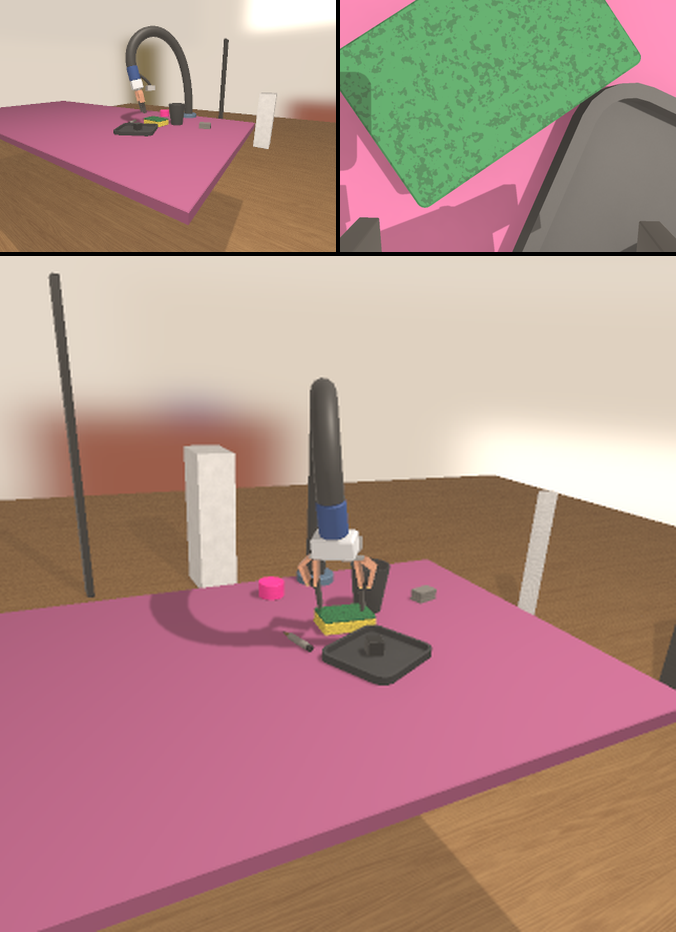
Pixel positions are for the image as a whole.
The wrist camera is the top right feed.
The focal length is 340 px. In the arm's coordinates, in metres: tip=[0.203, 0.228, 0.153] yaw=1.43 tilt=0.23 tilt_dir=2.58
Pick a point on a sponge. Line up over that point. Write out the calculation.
Sponge: pixel (477, 74)
Where the gripper would land: (495, 196)
Error right in the image ≈ -0.009 m
Error up in the image ≈ 0.055 m
Image right, in the arm's axes = (cos(yaw), sin(yaw)) = (cos(1.43), sin(1.43)) = (0.140, 0.990)
Image up, in the arm's axes = (-sin(yaw), cos(yaw)) = (-0.990, 0.140)
Move = error right * image right + error up * image up = -0.009 * (0.140, 0.990) + 0.055 * (-0.990, 0.140) = (-0.056, -0.001) m
Target = tip + move = (0.203, 0.228) + (-0.056, -0.001) = (0.147, 0.227) m
Distance to move = sqrt((-0.056)^2 + (-0.001)^2) = 0.056 m
Lined up to begin with (within 0.02 m)? 0.056 >= 0.02, so no
